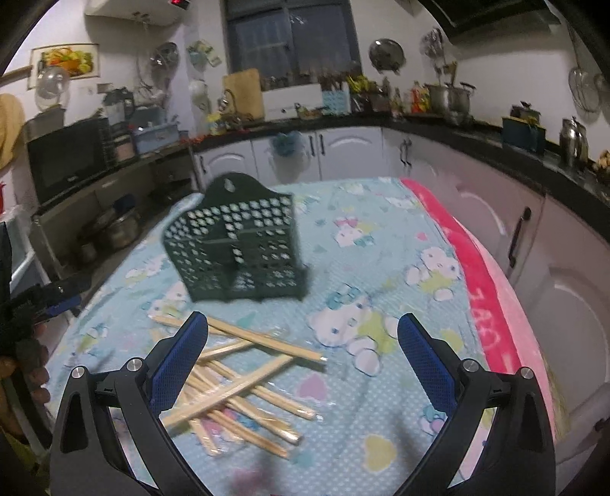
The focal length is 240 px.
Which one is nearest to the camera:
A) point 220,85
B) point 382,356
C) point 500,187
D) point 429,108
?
point 382,356

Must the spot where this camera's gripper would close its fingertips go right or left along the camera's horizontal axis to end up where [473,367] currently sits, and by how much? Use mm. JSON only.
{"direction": "right", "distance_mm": 59}

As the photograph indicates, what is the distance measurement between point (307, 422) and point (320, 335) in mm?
103

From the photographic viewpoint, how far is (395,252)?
36.1cm

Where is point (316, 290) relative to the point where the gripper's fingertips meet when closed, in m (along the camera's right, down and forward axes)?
(0.017, 0.018, 0.186)

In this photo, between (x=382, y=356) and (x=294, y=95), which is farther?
(x=294, y=95)

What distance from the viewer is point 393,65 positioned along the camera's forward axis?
1.35 meters

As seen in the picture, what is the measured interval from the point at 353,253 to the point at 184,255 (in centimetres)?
25.5

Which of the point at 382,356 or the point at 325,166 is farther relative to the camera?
the point at 325,166

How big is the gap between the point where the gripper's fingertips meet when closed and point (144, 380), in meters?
0.09

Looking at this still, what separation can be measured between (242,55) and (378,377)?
243.1 centimetres

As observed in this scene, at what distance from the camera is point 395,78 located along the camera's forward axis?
1420mm

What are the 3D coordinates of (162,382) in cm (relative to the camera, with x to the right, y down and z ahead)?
(-5.0, 4.7, 6.2)

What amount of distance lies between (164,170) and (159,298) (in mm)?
1523

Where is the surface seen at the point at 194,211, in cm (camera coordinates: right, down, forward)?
(-16.5, -5.9, 32.6)

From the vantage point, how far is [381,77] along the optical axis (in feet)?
4.73

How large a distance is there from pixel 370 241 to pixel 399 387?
0.26 m

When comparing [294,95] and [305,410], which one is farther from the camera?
[294,95]

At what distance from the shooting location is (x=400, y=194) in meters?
0.55

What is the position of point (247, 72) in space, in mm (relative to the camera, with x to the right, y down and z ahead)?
(-467, -1487, 1502)

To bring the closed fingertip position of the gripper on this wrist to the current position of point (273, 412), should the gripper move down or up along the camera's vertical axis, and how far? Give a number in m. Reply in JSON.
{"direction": "down", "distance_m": 0.114}

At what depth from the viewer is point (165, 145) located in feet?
3.83

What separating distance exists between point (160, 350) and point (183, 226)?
11.16 inches

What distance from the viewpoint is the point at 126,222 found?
848 mm

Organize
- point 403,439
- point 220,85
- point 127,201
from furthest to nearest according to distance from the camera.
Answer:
point 220,85, point 127,201, point 403,439

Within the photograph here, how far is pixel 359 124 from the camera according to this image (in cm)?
125.1

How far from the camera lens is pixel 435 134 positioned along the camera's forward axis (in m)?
0.60
